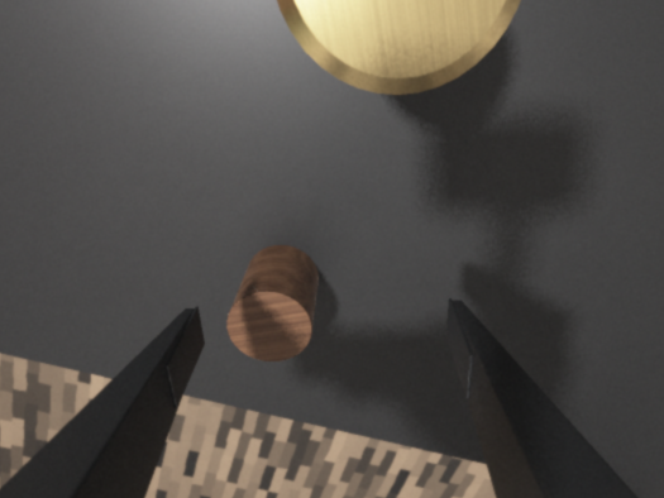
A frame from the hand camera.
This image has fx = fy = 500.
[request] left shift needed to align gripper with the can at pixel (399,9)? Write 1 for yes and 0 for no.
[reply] 0
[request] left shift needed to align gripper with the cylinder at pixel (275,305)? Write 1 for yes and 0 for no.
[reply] 1
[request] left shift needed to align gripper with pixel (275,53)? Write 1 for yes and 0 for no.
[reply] 1
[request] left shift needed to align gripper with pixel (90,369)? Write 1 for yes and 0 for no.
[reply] 1
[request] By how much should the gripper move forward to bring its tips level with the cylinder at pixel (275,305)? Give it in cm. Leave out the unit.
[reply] 4
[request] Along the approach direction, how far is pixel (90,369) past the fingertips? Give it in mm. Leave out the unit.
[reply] 96
